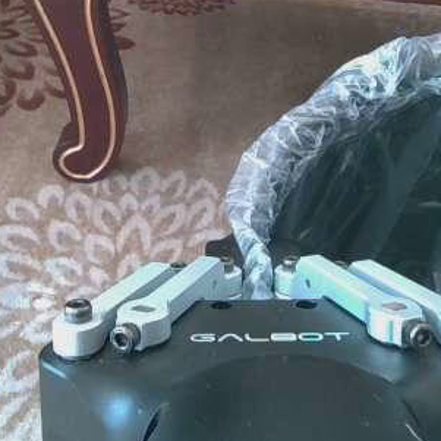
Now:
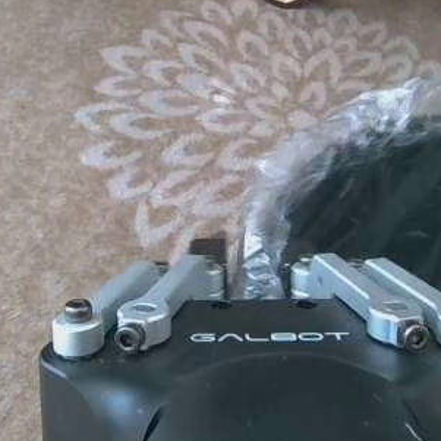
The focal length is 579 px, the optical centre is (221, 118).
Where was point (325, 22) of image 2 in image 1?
[129, 186]
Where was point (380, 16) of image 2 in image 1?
[178, 165]
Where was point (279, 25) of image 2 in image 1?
[86, 204]
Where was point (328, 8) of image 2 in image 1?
[129, 170]
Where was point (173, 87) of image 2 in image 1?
out of view
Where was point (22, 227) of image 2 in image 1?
out of view
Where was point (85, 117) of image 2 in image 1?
out of view
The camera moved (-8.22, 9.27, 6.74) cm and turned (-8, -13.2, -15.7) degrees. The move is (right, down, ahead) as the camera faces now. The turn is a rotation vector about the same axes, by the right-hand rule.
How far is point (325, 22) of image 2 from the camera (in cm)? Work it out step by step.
In image 1: (129, 186)
Lens distortion: small
Corrected for the turn = (129, 186) rotated by (8, 13.2, 15.7) degrees = (258, 96)
Parallax in y = 96 - 22 = 74 px
Pixels from centre = 96 - 118 = -22 px
Depth = (focal length × move down - pixels from centre × move ahead) / parallax = (579 × 9.27 - (-22) × 6.74) / 74 = (5367.33 - (-148.28)) / 74 = 5515.61 / 74 = 74.5 cm
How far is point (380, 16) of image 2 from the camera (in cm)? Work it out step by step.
In image 1: (178, 165)
Lens distortion: small
Corrected for the turn = (178, 165) rotated by (8, 13.2, 15.7) degrees = (311, 90)
Parallax in y = 90 - 16 = 74 px
Pixels from centre = 90 - 118 = -28 px
Depth = (focal length × move down - pixels from centre × move ahead) / parallax = (579 × 9.27 - (-28) × 6.74) / 74 = (5367.33 - (-188.72)) / 74 = 5556.05 / 74 = 75.1 cm
